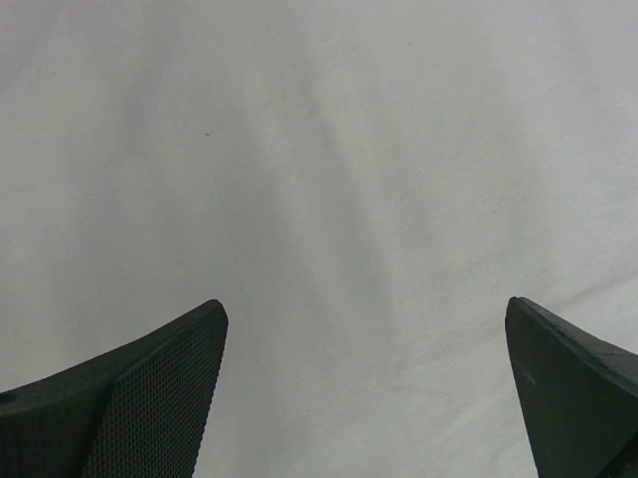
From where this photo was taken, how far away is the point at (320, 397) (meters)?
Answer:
0.270 m
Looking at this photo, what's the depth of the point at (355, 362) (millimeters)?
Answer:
273 mm
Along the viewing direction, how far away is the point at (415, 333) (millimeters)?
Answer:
276 mm
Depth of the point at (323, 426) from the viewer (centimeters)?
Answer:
26.9 cm
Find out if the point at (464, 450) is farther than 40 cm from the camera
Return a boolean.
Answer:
false
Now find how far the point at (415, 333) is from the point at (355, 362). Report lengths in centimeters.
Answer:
3.8 cm
